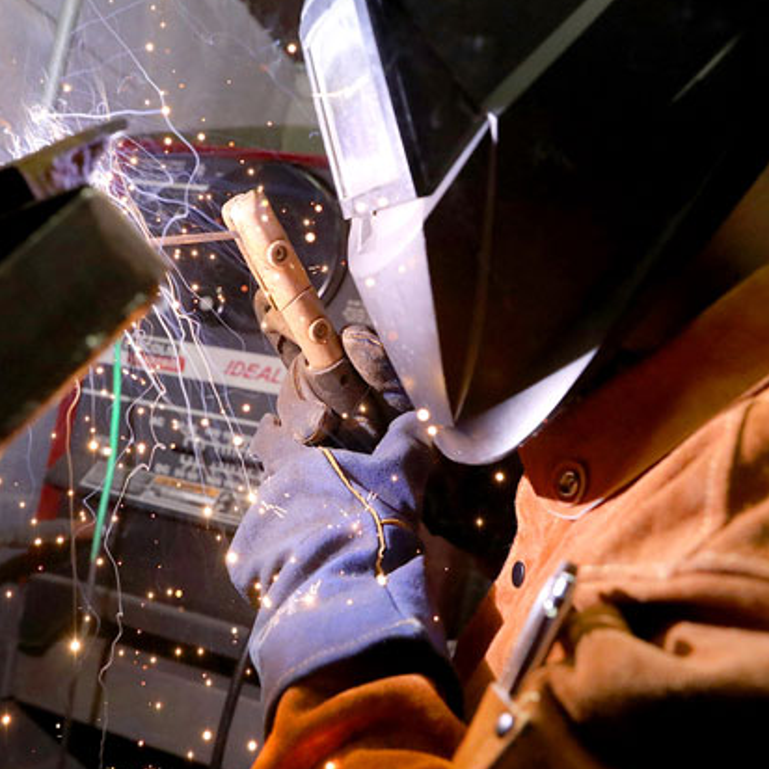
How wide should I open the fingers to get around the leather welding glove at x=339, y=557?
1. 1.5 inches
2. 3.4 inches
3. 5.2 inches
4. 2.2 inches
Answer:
3.
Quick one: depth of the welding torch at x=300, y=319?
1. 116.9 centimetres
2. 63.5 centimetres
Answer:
2.
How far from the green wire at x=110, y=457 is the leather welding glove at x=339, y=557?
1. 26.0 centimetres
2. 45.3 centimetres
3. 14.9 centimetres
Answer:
2.
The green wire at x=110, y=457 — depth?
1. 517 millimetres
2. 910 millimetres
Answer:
2.
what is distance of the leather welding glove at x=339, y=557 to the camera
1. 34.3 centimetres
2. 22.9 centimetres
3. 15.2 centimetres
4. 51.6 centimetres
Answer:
4.
